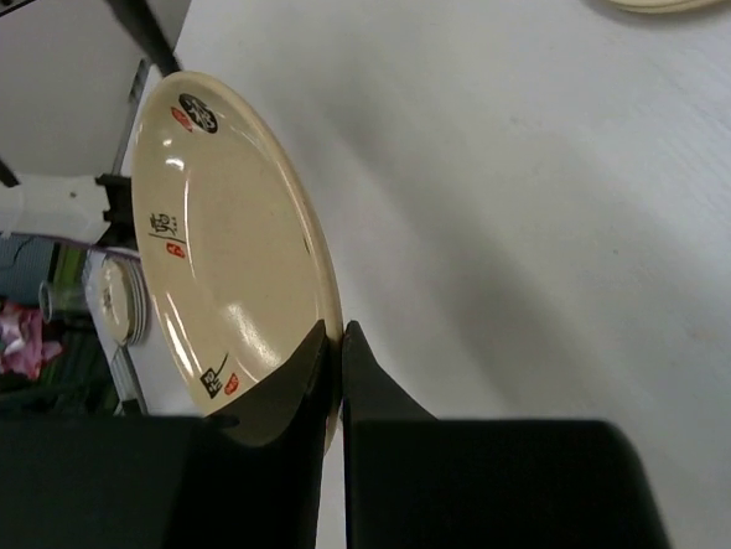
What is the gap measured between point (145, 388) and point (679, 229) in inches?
35.37

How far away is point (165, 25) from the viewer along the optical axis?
0.763 metres

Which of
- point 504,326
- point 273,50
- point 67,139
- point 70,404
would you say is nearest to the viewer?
point 504,326

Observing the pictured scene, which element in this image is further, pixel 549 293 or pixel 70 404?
pixel 70 404

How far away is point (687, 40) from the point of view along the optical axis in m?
0.272

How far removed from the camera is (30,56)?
705 mm

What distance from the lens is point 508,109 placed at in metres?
0.351

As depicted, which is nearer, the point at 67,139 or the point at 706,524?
the point at 706,524

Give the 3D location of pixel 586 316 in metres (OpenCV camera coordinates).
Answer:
(0.146, 0.028, 0.321)

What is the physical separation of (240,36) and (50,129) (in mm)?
438

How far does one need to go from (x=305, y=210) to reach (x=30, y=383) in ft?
11.645

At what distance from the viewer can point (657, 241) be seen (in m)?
0.289

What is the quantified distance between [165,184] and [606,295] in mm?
268

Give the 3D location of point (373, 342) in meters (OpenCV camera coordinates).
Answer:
(0.008, 0.065, 0.464)

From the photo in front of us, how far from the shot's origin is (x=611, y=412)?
0.313 metres

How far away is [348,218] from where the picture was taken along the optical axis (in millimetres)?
477

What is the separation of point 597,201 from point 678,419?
0.460ft

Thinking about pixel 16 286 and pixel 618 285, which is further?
pixel 16 286

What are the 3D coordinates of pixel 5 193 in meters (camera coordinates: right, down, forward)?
(-0.361, -0.081, 0.478)

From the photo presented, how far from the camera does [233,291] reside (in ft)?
0.693

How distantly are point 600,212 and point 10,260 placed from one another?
106.20 inches

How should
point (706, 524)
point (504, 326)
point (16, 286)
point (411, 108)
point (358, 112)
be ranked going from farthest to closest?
point (16, 286) → point (358, 112) → point (411, 108) → point (504, 326) → point (706, 524)

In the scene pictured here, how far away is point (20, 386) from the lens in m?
2.922
